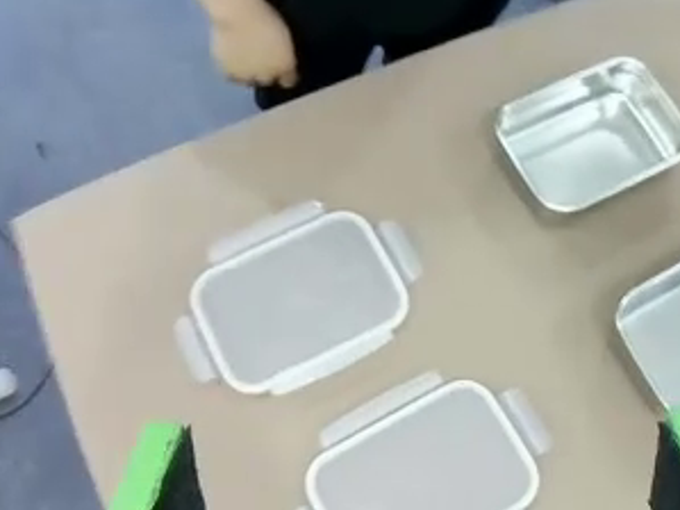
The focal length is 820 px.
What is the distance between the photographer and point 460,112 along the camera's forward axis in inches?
33.35

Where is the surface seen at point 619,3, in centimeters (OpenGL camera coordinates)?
(32.6, 29.5, -89.8)

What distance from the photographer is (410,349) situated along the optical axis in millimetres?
756

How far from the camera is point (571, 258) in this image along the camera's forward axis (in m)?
0.783

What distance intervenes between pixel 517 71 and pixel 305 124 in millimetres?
237

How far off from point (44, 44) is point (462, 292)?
1.605 m

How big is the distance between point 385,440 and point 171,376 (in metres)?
0.205

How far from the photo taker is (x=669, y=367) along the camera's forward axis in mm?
731

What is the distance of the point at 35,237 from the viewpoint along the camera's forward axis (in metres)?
0.810

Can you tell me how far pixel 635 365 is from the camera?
2.423 ft

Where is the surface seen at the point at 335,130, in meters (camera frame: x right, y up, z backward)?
(-0.006, 0.127, -0.844)

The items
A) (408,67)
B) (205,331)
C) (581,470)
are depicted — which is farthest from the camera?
(408,67)

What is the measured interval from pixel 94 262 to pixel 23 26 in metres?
1.483

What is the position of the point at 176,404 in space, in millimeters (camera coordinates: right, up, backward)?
(-152, -137, -744)

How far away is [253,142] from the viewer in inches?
33.09

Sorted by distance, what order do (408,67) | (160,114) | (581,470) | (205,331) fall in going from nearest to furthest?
(581,470), (205,331), (408,67), (160,114)

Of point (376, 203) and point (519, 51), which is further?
point (519, 51)

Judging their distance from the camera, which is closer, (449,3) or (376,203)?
(376,203)

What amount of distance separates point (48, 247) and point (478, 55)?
1.632 feet

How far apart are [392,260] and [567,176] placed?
20.4cm

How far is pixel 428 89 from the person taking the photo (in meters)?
0.857

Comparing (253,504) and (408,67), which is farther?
(408,67)

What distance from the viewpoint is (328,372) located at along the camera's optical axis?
2.449 ft
